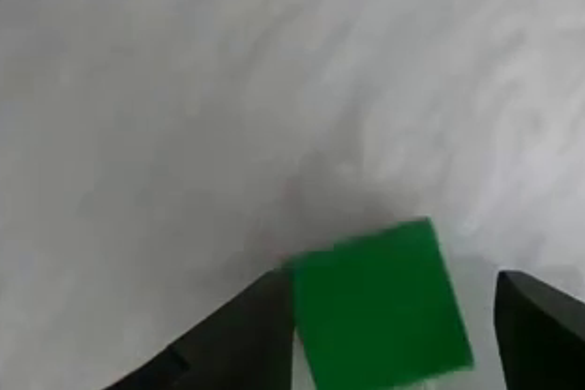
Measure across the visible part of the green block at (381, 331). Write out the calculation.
Physical size ≈ 2.9 cm
Opposite edges: (353, 241), (398, 384)
Apparent size = √((398 - 353)² + (384 - 241)²) = 150 px
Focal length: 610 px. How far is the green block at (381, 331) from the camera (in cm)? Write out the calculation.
Depth = focal length × physical size / apparent size = 610 × 2.9 / 150 = 11.8 cm
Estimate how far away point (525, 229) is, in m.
0.145
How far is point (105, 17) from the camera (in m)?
0.150
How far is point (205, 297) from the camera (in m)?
0.145
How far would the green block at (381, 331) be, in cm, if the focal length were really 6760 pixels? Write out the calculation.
Depth = focal length × physical size / apparent size = 6760 × 2.9 / 150 = 130.7 cm
